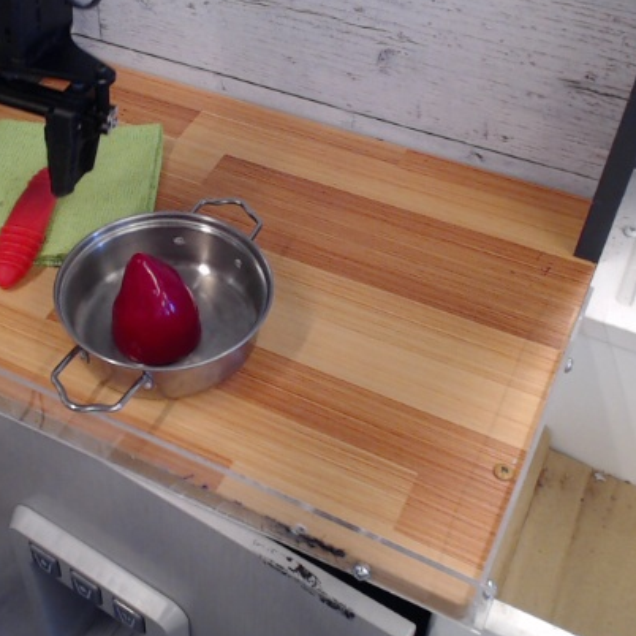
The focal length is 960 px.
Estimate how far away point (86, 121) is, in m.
0.423
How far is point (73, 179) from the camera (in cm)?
44.1
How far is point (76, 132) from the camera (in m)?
0.419
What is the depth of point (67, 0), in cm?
43.0
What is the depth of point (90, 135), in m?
0.447
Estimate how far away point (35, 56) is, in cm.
41.7
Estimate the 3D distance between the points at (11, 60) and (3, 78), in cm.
2.7
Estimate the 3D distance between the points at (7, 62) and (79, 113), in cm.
3.7
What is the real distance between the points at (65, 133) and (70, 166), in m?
0.019
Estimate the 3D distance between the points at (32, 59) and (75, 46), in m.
0.021
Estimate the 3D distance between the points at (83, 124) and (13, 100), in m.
0.036
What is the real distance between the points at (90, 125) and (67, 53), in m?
0.033
